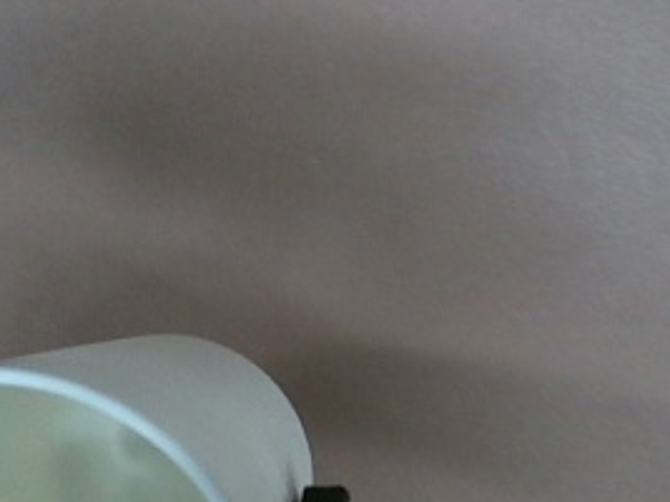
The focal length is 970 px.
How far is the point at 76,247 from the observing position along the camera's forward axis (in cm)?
23.8

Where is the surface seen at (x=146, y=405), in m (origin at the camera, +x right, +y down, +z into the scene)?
(-0.025, 0.020, 0.132)

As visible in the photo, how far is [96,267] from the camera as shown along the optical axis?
0.239 meters

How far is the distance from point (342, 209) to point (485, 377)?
0.052 metres

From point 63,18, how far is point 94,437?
0.324 feet

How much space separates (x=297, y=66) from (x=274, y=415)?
8.2 centimetres

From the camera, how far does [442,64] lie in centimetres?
22.2

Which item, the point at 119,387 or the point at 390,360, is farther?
the point at 390,360

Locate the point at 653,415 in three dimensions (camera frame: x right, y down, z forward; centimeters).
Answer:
(7.4, 3.8, 22.8)

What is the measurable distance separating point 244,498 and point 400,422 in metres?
0.105

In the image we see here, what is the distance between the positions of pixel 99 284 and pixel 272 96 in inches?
2.47

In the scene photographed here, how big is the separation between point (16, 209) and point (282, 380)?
0.077m

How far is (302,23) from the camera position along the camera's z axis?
0.735 ft

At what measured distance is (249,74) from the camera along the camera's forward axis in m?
0.227

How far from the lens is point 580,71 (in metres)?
0.218

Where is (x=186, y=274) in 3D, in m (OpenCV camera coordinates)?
(-0.036, 0.006, 0.236)

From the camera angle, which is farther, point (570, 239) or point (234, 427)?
point (570, 239)

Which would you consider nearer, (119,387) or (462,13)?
(119,387)

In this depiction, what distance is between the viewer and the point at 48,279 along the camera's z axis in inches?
9.46

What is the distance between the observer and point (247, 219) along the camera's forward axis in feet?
0.763

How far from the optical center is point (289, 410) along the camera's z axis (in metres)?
0.213
